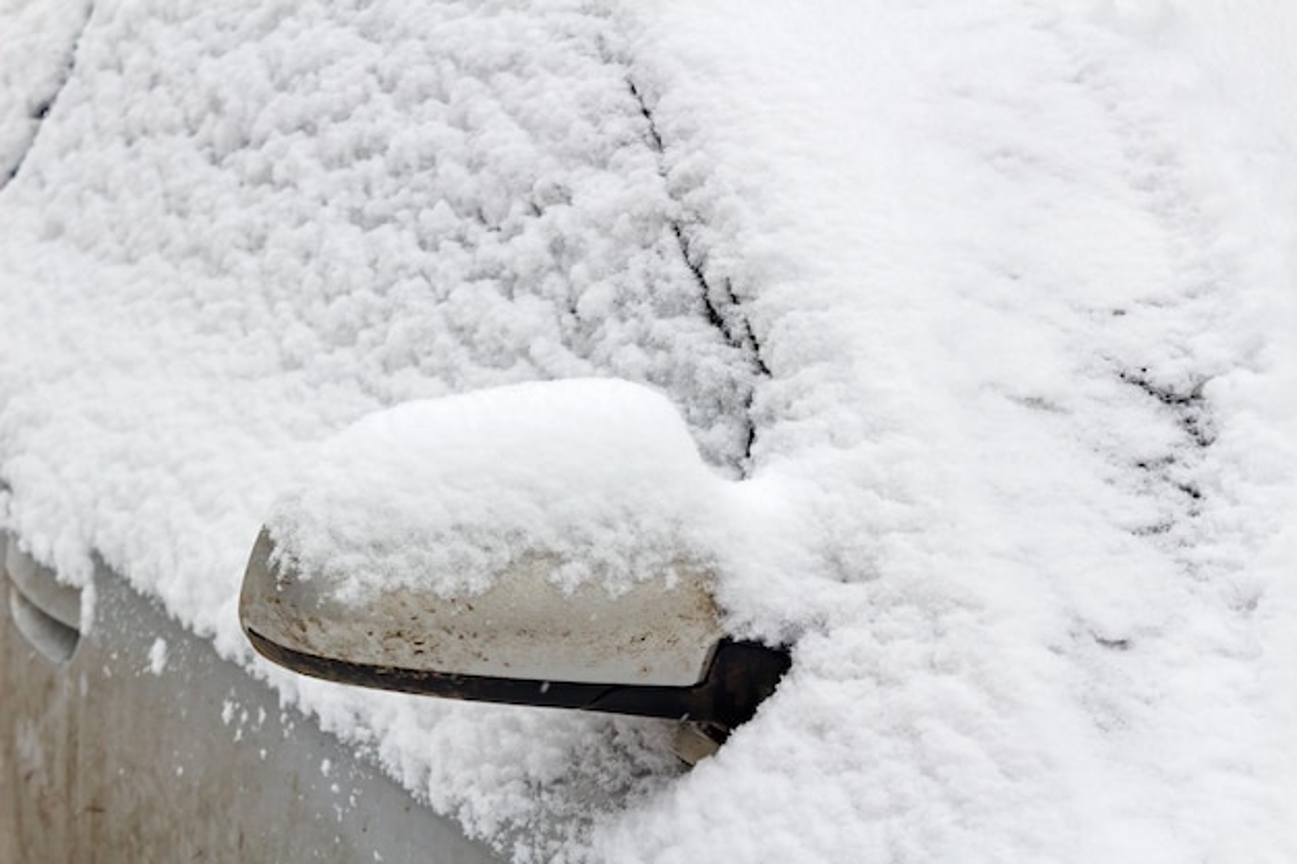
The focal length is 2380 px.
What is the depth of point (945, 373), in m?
1.172
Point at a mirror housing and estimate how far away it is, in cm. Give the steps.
Location: (512, 556)
Edge pixels: (260, 539), (786, 655)
Size in pixels = √((786 - 260)² + (655 - 539)²) = 539 px
Physical size ≈ 24.0 cm
Distance = focal length · physical size / size in pixels = 2380 · 24.0 / 539 = 106.0 cm
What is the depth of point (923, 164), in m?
1.265
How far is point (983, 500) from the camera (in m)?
1.130
